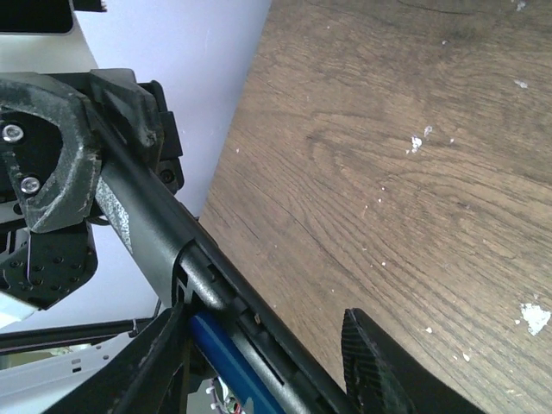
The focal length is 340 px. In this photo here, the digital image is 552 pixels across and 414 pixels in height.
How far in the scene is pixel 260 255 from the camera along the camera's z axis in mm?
484

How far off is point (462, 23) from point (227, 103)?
43.8cm

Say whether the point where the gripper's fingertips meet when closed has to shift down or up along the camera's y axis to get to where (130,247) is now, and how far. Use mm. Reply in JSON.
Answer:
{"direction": "up", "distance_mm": 21}

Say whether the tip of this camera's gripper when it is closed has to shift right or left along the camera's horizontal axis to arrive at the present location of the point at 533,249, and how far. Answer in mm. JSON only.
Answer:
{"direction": "right", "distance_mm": 177}

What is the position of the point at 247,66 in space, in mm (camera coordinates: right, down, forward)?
(-49, -260, 624)

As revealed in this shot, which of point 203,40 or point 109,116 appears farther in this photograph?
point 203,40

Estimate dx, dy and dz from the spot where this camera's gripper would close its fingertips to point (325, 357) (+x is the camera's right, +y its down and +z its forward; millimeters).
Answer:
(55, 132, 275)

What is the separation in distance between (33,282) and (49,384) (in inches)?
7.01

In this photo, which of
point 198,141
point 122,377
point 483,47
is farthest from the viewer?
point 198,141

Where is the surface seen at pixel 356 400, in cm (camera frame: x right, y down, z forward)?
(2.0, 4.7, 8.1)

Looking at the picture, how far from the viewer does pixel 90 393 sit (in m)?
0.05

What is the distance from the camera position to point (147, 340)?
0.07 metres

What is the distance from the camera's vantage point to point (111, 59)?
20.23 inches

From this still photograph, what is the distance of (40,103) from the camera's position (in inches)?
4.30

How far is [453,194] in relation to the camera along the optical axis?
0.28 meters

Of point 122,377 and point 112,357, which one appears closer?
point 122,377

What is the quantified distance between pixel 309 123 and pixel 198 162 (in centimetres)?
31.6

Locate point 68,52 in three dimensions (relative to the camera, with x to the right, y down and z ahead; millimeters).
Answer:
(-99, -75, 161)

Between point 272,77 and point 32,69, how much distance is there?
0.39 meters

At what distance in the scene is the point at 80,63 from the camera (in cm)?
16.5

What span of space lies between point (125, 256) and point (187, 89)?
36.4cm

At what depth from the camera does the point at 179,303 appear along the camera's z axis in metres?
0.09

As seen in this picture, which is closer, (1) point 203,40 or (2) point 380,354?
(2) point 380,354

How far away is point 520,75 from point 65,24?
293mm

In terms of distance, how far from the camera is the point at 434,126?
0.29m

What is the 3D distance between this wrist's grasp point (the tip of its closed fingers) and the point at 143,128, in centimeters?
7.4

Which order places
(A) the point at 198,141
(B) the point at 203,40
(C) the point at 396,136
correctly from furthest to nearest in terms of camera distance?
(A) the point at 198,141
(B) the point at 203,40
(C) the point at 396,136
